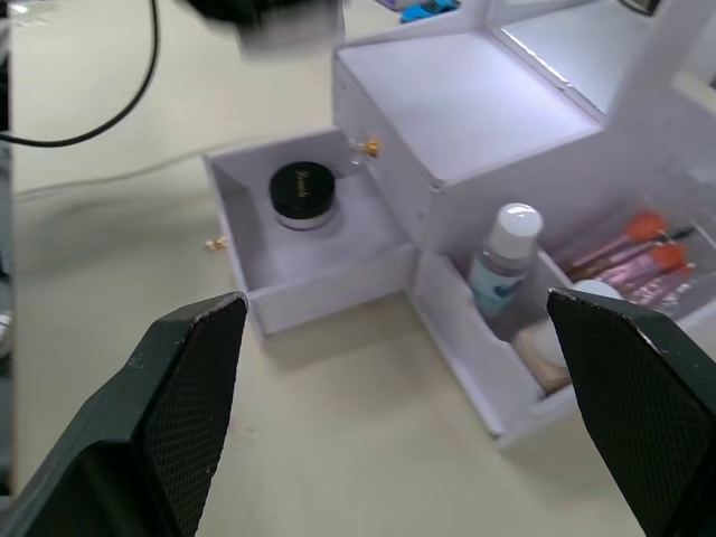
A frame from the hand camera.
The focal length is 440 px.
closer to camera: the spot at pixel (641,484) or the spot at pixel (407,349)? The spot at pixel (641,484)
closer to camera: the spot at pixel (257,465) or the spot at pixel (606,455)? The spot at pixel (606,455)
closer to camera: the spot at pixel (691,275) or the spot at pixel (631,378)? The spot at pixel (631,378)
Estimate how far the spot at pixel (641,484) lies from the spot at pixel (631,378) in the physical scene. 1.7 centimeters
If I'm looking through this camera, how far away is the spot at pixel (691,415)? 6.0 centimeters
